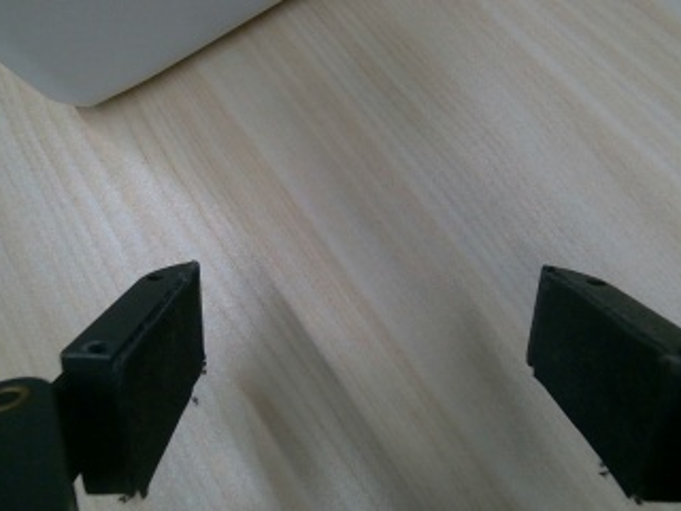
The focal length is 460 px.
[request] camera to point (162, 397) distance pls
[centimetres]
[reply] I'd say 7.6 centimetres.
[request] camera distance: point (235, 64) less than the box at (94, 50)? Yes or no?
[reply] No
[request] what depth is point (286, 169) at
[centimetres]
[reply] Approximately 13.4 centimetres.
[request] i need the depth for point (592, 443)
[centimetres]
[reply] Maybe 8.0 centimetres.
[request] What depth would a depth sensor at the camera report for point (130, 81)? [centimetres]
[reply] Approximately 13.3 centimetres.
